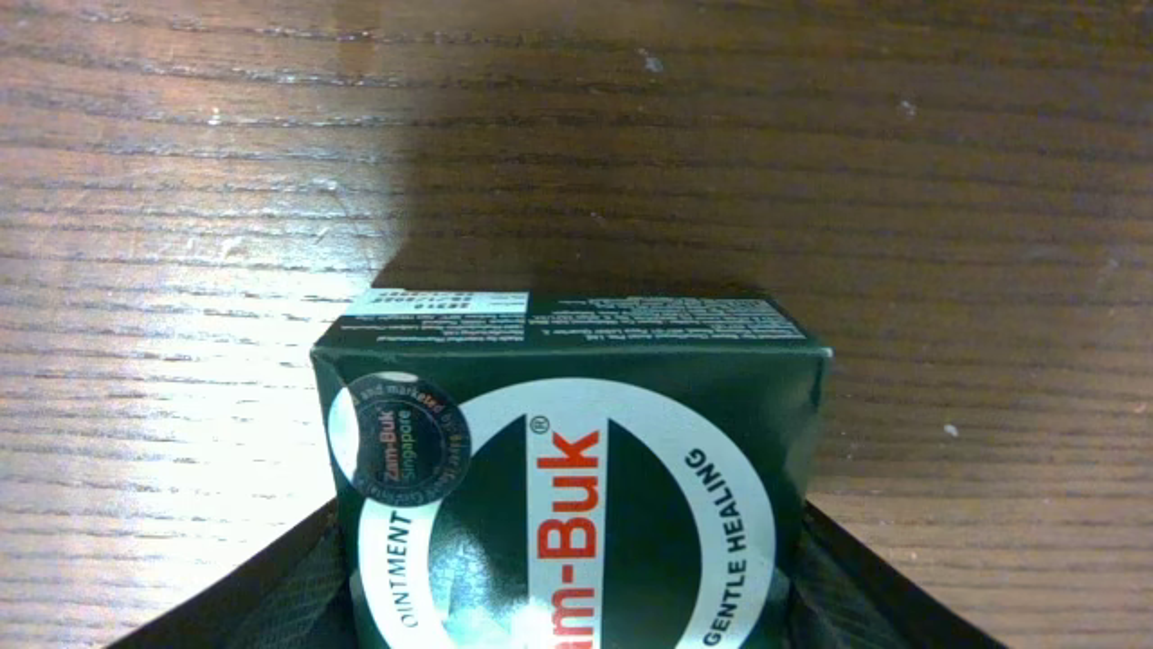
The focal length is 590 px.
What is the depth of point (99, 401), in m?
0.094
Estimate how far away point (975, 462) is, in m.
0.104
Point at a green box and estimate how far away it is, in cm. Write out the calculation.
Pixel: (573, 433)
Endpoints: (332, 466), (806, 480)
Span in the image = sqrt((806 - 332)^2 + (480 - 466)^2) = 474 px
True span ≈ 5.9 cm
Depth = focal length * true span / span in the image = 590 * 5.9 / 474 = 7.3 cm
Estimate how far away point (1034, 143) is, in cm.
8.5
